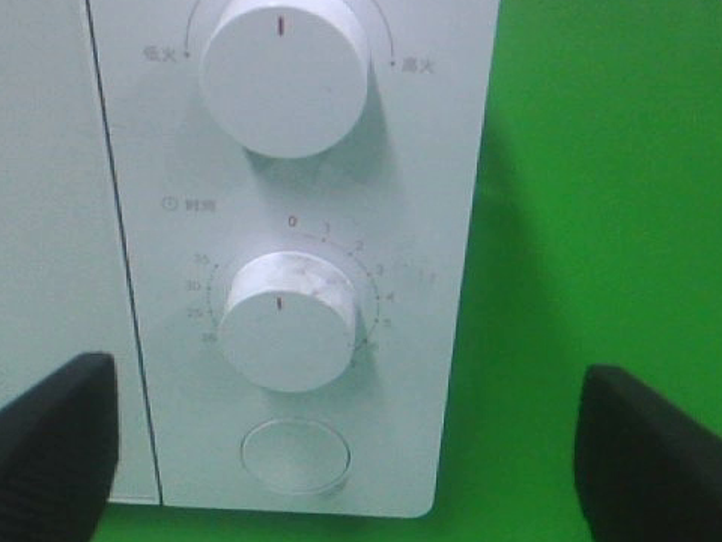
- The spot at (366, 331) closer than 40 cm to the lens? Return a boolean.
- True
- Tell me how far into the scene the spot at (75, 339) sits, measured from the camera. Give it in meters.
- 0.222 m.
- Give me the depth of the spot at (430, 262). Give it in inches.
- 8.1 in.
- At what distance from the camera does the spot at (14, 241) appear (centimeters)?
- 20.3 cm.
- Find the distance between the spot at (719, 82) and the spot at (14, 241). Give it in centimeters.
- 62.2 cm.
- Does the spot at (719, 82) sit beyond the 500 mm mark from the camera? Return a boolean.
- True
